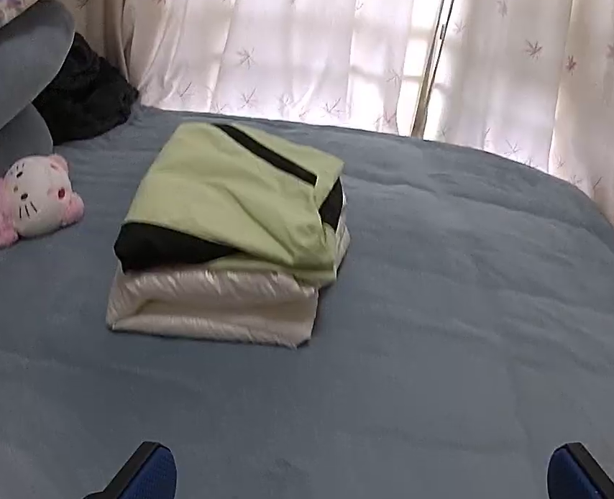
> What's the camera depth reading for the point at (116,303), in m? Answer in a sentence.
The camera is separated from the point at (116,303) by 0.522 metres.
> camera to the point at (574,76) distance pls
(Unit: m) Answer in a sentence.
From the viewpoint of this photo, the point at (574,76) is 1.119 metres away.
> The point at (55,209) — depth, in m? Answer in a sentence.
From where the picture was taken, the point at (55,209) is about 0.698 metres away.
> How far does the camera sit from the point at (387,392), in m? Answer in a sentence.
The distance from the camera to the point at (387,392) is 0.488 metres.
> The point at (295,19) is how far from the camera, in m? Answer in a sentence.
Judging by eye, the point at (295,19) is 1.219 metres from the camera.
